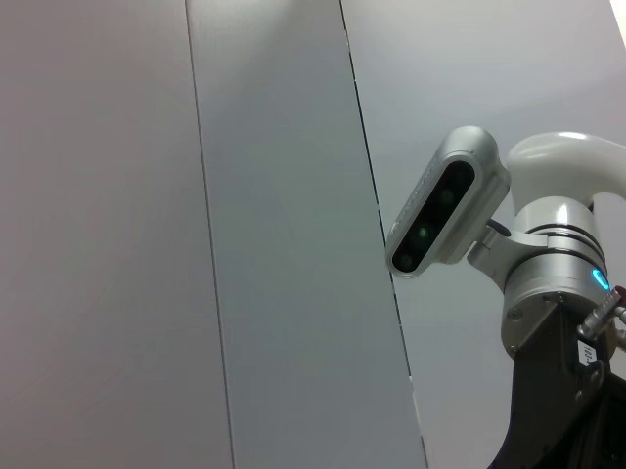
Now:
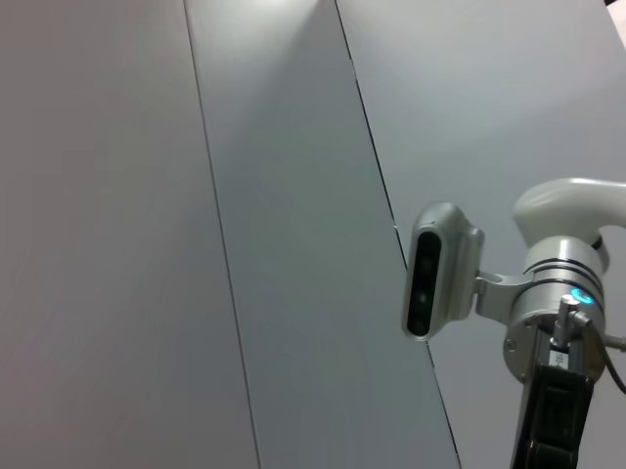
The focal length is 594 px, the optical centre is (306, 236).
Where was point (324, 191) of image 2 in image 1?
[311, 166]
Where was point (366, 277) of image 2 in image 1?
[346, 257]
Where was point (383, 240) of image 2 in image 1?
[366, 222]
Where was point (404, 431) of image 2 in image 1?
[372, 414]
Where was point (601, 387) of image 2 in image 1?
hidden
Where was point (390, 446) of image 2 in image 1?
[358, 428]
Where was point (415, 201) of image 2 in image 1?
[401, 185]
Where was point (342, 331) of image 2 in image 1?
[319, 310]
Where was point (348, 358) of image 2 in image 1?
[323, 337]
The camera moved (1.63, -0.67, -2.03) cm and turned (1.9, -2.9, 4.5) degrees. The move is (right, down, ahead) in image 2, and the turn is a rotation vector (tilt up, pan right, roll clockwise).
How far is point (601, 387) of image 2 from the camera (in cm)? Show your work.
Same point in image 1: hidden, so can't triangulate
Depth by eye ≈ 73.0 cm
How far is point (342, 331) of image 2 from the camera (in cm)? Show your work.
Same point in image 1: (319, 310)
Lens distortion: small
With the camera's turn undone = (319, 310) rotated by (-1.9, 2.9, -4.5) degrees = (356, 328)
Disparity in x = 356 - 342 = 14 px
Pixels from centre = 356 - 306 = 50 px
Depth = (focal length * move right - pixels from centre * move ahead) / disparity = (594 * 1.63 - 50 * (-2.03)) / 14 = (968.22 - (-101.5)) / 14 = 1069.72 / 14 = 76.4 cm
